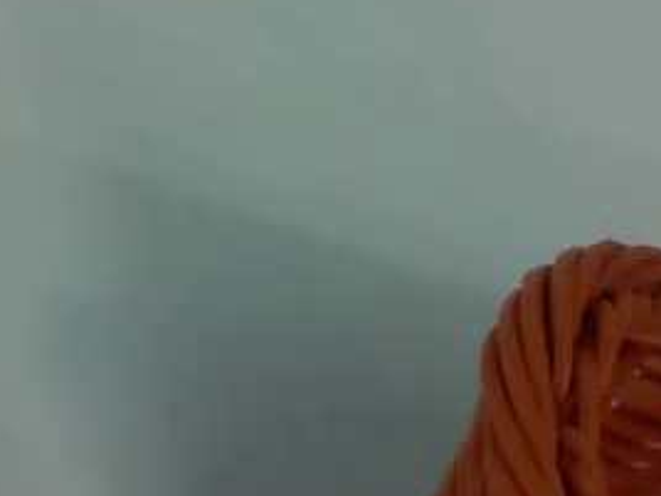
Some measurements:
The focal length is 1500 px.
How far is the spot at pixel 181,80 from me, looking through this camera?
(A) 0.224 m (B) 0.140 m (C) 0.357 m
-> (C)
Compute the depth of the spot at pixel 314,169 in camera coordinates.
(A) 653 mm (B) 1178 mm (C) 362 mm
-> (C)
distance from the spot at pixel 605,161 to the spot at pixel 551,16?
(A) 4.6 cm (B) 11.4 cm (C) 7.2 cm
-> (A)
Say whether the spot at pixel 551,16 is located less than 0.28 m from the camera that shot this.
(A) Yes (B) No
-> (B)
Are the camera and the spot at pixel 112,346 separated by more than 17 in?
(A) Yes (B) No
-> (B)
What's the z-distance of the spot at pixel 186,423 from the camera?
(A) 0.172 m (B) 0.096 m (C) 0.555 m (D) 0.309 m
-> (D)
